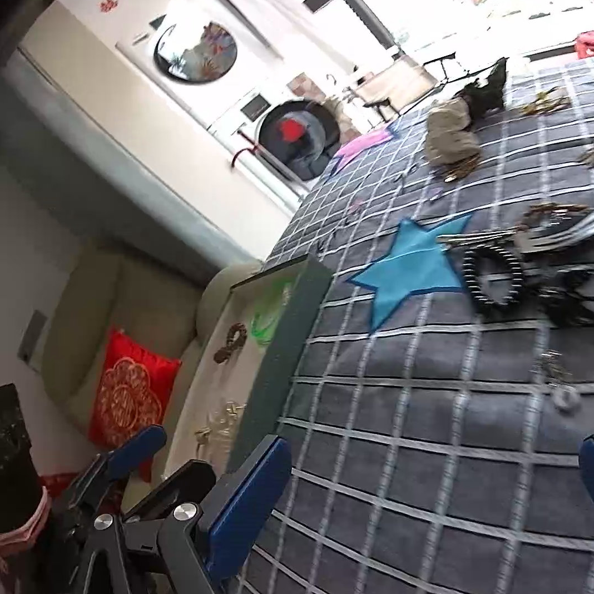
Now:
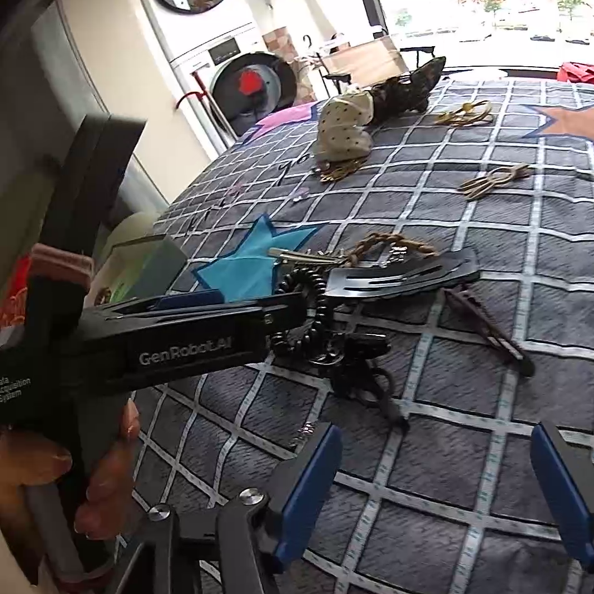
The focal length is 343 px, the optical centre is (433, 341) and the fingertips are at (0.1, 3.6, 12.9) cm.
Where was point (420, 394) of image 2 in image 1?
out of view
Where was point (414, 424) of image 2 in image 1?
out of view
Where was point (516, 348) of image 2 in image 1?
out of view
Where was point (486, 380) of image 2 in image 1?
out of view
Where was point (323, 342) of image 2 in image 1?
[531, 291]
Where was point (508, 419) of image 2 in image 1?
out of view
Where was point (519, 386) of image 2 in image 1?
out of view
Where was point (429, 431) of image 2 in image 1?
out of view
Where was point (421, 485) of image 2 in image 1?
out of view
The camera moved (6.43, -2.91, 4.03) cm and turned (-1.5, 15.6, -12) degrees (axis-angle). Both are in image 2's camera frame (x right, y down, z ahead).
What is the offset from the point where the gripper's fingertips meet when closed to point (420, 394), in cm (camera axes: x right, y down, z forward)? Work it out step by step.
Same point in image 1: out of view, so can't triangulate
Depth by eye ≈ 15.0 cm
Right of the camera = (x - centre x) × depth / focal length = (420 - 433) × 15.0 / 343 = -0.6 cm
Down from the camera = (y - centre y) × depth / focal length = (394 - 341) × 15.0 / 343 = 2.3 cm
From the fingertips = (right, down, depth) - fingertips = (-0.6, 2.3, 15.0) - (0.1, 3.6, 12.9) = (-0.7, -1.3, 2.1) cm
Between the fingers? no
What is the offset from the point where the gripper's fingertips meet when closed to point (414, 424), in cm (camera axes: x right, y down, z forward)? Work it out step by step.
Same point in image 1: out of view, so can't triangulate
Depth by eye ≈ 14.4 cm
Right of the camera = (x - centre x) × depth / focal length = (414 - 433) × 14.4 / 343 = -0.8 cm
Down from the camera = (y - centre y) × depth / focal length = (424 - 341) × 14.4 / 343 = 3.5 cm
From the fingertips = (right, down, depth) - fingertips = (-0.8, 3.5, 14.4) - (0.1, 3.6, 12.9) = (-0.9, -0.1, 1.5) cm
Between the fingers? maybe
